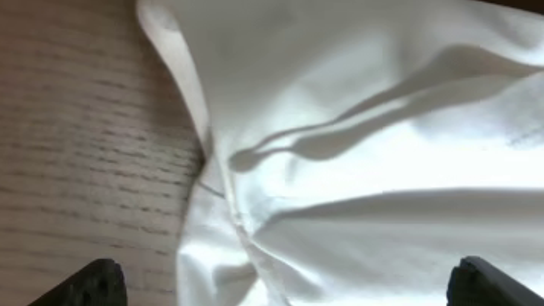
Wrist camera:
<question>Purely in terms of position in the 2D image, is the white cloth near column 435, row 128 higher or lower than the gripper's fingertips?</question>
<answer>The white cloth near column 435, row 128 is higher in the 2D image.</answer>
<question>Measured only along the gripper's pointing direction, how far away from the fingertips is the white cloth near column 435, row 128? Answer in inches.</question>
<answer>Approximately 1.9 in.</answer>
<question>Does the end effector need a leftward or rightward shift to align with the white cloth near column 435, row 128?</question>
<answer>Right, no doubt.</answer>
